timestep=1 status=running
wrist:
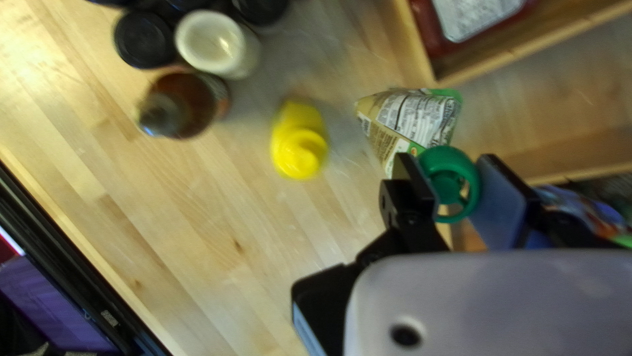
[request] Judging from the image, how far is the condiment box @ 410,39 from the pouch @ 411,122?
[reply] 14.3 centimeters
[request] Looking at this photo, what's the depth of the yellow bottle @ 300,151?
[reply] 24.8 centimeters
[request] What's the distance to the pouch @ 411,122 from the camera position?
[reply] 21.5 centimeters
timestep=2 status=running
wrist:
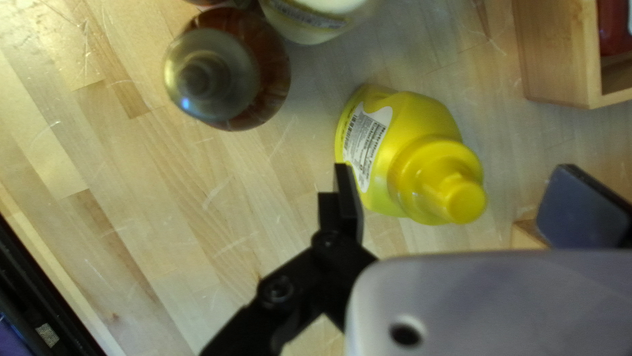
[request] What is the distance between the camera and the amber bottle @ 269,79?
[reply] 15.2 centimeters
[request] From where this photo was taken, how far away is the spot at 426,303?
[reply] 7.8 centimeters
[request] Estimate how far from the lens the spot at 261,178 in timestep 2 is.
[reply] 28.6 centimeters
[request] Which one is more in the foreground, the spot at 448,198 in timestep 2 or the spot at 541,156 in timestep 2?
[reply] the spot at 448,198 in timestep 2
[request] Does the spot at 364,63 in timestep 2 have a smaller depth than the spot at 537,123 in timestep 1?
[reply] yes
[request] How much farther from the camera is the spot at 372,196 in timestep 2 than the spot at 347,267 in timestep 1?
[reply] 6.7 centimeters
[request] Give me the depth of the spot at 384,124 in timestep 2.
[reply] 18.3 centimeters
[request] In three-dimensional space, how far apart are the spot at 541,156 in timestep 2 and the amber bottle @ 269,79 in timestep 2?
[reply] 27.1 centimeters
